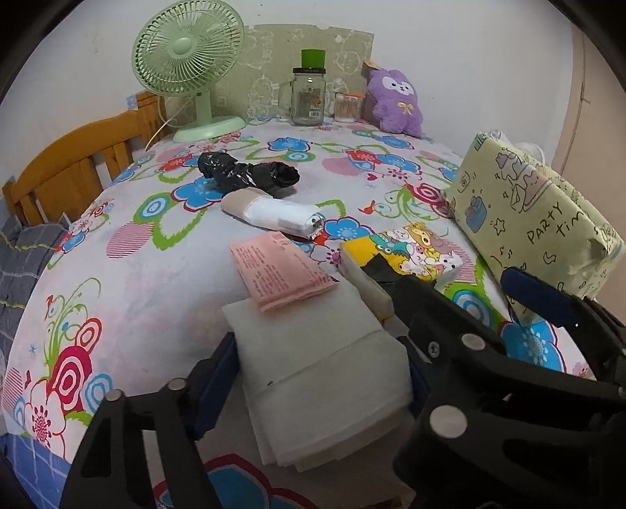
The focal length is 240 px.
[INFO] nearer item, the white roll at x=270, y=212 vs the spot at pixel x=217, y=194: The white roll at x=270, y=212
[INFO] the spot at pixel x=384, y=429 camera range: 8.1 cm
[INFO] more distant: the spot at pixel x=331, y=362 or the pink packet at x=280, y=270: The pink packet at x=280, y=270
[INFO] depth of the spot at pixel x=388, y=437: 9.3 cm
